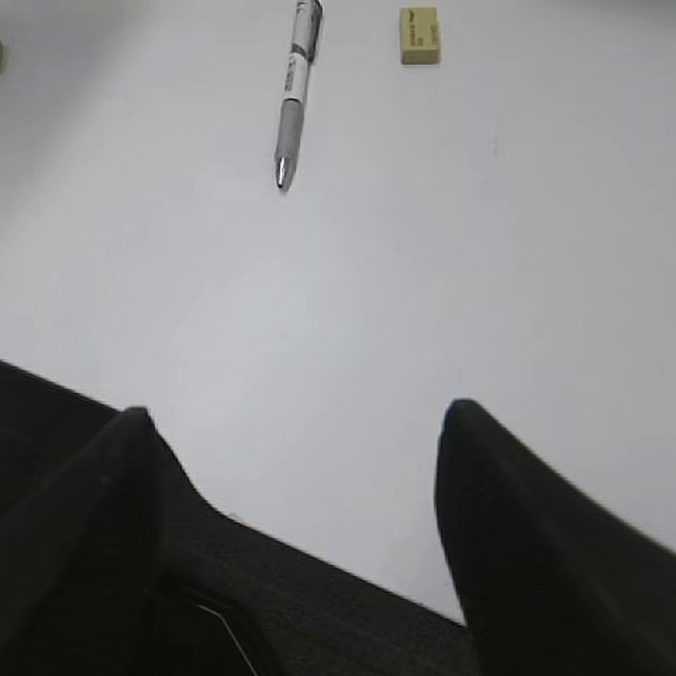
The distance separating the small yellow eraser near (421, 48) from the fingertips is 34 centimeters.
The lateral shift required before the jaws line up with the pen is 1 centimeter right.
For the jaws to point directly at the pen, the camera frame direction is up.
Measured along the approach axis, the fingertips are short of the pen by 34 centimeters.
